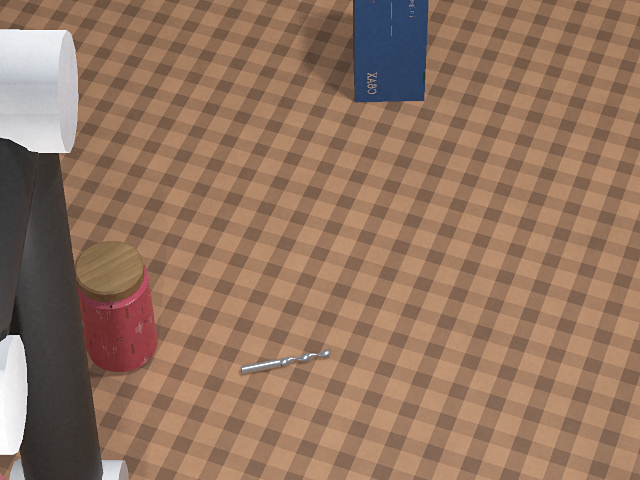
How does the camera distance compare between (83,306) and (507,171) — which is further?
(507,171)

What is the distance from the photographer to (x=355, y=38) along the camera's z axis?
1830 millimetres

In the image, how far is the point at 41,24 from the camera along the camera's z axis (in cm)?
199.0

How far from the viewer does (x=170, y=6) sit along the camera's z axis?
2.006 meters

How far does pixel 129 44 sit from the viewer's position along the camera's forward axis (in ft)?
6.454

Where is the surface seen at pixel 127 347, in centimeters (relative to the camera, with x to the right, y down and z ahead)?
(-18.0, 10.1, 164.6)

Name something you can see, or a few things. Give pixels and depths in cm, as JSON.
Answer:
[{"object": "jar", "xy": [116, 306], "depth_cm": 159.8}]

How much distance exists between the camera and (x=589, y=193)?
1.816 metres

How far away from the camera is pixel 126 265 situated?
1604 mm

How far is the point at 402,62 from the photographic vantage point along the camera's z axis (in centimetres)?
185.8

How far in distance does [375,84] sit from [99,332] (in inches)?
17.51

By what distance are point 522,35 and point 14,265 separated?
935 mm

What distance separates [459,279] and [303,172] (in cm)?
21.3

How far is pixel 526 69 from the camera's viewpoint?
1.932m

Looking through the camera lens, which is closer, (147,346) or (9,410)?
(9,410)

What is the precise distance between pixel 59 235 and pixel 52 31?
15.4cm

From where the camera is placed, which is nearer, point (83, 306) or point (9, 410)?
point (9, 410)

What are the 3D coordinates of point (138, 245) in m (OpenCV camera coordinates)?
(-0.184, 0.006, 1.781)
